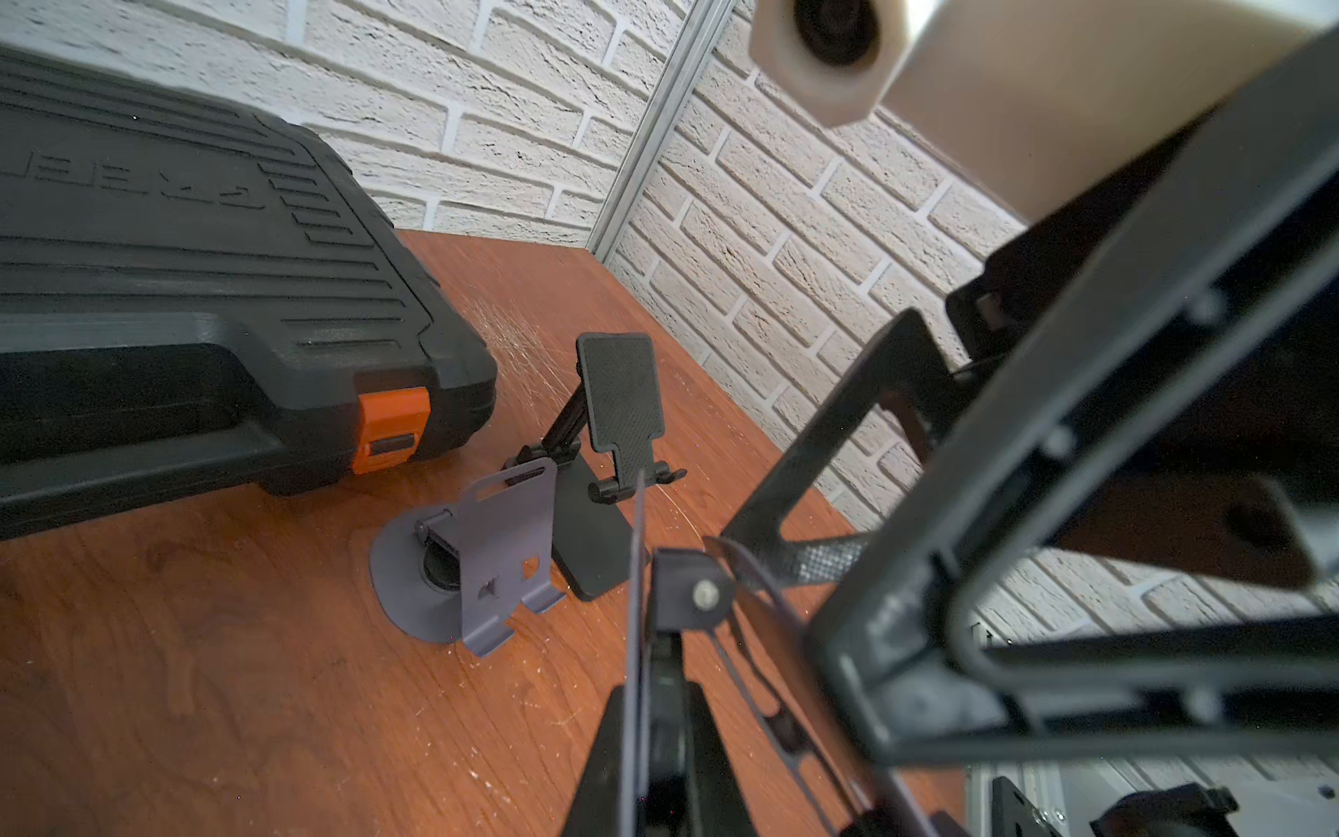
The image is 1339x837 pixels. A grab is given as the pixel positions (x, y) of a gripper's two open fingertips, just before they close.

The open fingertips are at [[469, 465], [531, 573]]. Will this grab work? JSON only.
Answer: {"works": true}

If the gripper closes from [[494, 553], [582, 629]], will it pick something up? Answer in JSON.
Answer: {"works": false, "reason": "finger_hits_object"}

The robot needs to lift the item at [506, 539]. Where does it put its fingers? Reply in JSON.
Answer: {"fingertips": [[484, 461], [557, 561]]}

